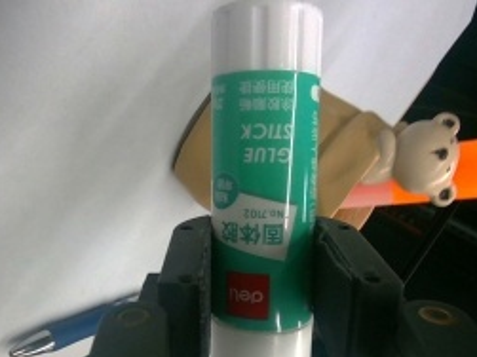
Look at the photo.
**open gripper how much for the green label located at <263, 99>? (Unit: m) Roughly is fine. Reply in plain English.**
The width of the green label located at <263, 99> is 0.02 m.

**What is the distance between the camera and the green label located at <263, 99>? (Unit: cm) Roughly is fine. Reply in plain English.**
From the lens, the green label located at <263, 99> is about 7 cm away.

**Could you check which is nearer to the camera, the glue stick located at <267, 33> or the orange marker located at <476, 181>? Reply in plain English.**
Comparing the glue stick located at <267, 33> and the orange marker located at <476, 181>, the smaller distance from the camera belongs to the glue stick.

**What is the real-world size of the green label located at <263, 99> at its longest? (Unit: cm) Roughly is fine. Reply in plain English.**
The object referred to as the green label located at <263, 99> is roughly 5 cm long.

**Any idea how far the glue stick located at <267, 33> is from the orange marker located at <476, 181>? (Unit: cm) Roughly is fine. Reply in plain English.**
The orange marker located at <476, 181> lies at a distance from the glue stick located at <267, 33> of about 14 cm.

